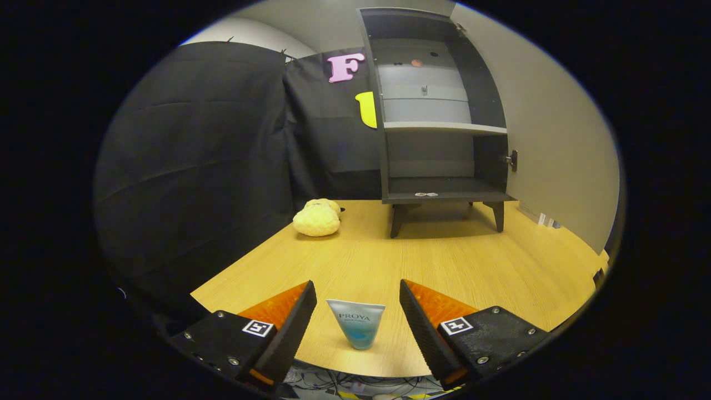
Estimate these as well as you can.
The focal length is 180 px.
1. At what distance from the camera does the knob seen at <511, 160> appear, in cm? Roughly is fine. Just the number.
31
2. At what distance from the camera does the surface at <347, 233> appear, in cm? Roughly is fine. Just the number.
50
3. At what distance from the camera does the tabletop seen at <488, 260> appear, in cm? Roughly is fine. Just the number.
31
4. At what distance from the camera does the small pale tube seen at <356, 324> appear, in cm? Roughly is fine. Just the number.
13
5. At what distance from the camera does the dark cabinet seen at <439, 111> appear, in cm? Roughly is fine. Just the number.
56
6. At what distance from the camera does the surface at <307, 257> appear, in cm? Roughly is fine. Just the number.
39
